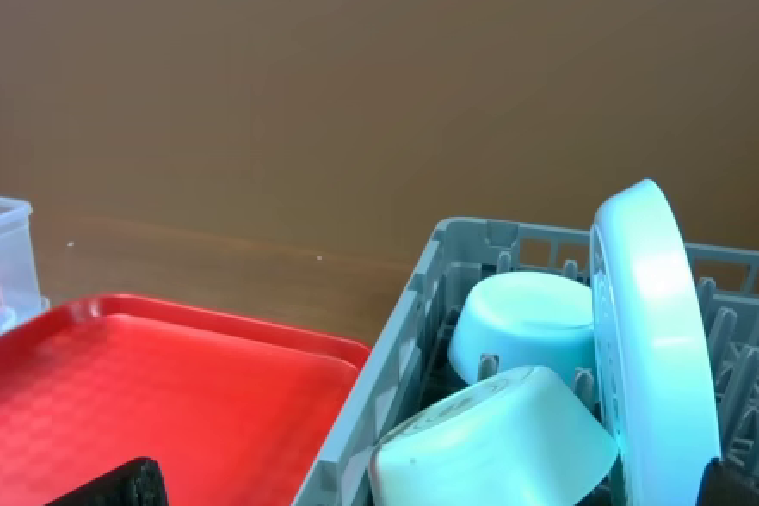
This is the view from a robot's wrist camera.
1. Which side would I find the red tray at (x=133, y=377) on relative to my fingers, left or right?
left
2. The gripper must shift which way to line up with the bowl at (x=499, y=456), left or right?
right
3. Tell me how much farther the gripper must advance to line up with the bowl at (x=499, y=456).
0.093 meters
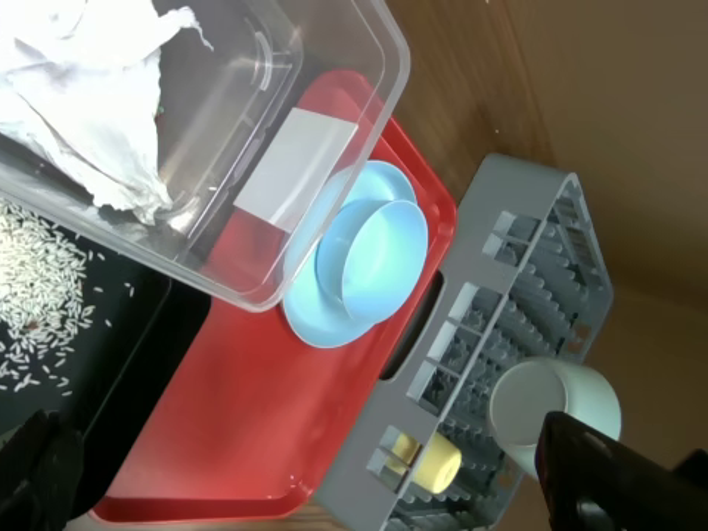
4. Which side would I find the red tray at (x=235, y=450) on relative to my fingers, left or right?
left
5. The gripper must shift which way to line up with the bowl at (x=372, y=248), left or right?
right
6. Tell me how much farther the gripper must advance to line up with the red tray.
0.263 meters
